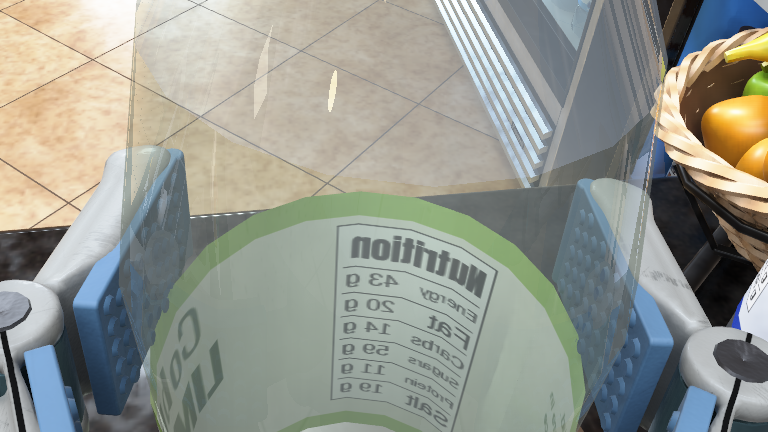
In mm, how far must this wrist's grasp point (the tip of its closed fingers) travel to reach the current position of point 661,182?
898

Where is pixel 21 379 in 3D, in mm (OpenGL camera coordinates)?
(-45, -20, -88)

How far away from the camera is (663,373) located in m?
0.111

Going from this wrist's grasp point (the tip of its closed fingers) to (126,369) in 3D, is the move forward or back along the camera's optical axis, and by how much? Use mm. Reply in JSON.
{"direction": "back", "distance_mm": 23}

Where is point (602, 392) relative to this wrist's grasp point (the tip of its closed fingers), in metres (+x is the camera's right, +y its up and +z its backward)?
(0.037, -0.025, 0.019)

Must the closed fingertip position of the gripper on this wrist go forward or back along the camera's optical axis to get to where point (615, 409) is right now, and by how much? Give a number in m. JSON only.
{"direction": "back", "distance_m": 0.024}

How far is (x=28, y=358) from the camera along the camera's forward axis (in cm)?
9.0

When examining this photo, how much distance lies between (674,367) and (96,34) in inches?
113.88

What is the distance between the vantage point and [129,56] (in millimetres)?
2593

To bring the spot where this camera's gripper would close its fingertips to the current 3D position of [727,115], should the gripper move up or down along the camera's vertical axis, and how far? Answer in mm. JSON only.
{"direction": "up", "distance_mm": 89}

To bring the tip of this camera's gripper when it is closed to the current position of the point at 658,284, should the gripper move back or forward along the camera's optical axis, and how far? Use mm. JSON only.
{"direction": "back", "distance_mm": 26}

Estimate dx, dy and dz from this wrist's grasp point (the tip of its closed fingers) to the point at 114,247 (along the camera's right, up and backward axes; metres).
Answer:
(-0.040, -0.001, 0.027)

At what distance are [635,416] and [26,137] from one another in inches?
96.03

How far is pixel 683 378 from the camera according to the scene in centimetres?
9.9

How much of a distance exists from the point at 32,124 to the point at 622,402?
248.6 cm

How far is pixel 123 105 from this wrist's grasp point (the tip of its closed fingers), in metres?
2.442

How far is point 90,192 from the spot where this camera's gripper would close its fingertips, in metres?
2.131

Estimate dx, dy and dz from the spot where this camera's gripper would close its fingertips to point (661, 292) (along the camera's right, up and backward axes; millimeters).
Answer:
(44, -7, 27)

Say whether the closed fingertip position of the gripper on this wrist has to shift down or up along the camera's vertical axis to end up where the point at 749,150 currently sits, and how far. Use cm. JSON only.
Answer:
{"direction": "up", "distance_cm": 5.6}

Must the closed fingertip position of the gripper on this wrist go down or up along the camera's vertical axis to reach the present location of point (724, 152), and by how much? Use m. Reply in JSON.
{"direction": "up", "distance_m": 0.058}
